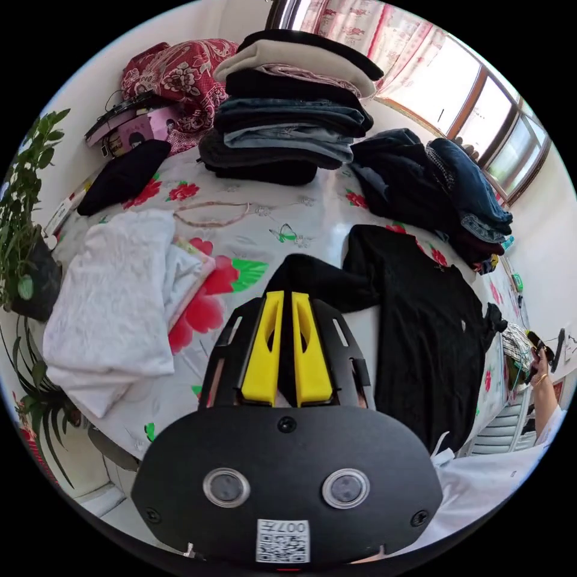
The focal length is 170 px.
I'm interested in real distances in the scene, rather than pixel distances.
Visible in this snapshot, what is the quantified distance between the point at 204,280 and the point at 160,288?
94mm

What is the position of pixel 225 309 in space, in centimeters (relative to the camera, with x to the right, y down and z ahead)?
(-10.2, 2.7, 25.1)

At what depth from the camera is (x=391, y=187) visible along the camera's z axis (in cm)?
37.4

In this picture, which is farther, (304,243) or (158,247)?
(304,243)

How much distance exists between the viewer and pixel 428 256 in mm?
401

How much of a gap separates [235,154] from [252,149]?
0.136 feet

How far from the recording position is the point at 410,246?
1.272 feet

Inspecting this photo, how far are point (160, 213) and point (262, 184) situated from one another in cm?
28.4

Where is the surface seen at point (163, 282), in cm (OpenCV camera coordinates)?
(-15.5, -1.3, 17.0)

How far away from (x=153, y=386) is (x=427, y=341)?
51.6cm

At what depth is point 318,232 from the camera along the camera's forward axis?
35.3 centimetres

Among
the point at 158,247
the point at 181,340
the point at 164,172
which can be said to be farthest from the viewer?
the point at 164,172

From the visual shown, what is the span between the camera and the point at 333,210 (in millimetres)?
398

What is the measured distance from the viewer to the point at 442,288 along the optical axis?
13.96 inches

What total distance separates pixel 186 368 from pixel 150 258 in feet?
0.528

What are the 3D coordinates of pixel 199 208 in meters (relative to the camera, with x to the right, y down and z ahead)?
(-0.210, -0.191, 0.326)

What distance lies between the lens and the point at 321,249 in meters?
0.334

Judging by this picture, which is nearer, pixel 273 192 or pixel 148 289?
pixel 148 289

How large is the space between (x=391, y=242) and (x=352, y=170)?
396 millimetres

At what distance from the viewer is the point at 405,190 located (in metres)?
0.359

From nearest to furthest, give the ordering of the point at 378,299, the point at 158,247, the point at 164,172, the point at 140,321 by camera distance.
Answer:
the point at 140,321 < the point at 158,247 < the point at 378,299 < the point at 164,172

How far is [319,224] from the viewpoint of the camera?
1.191ft

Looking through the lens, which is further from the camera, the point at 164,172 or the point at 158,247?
the point at 164,172
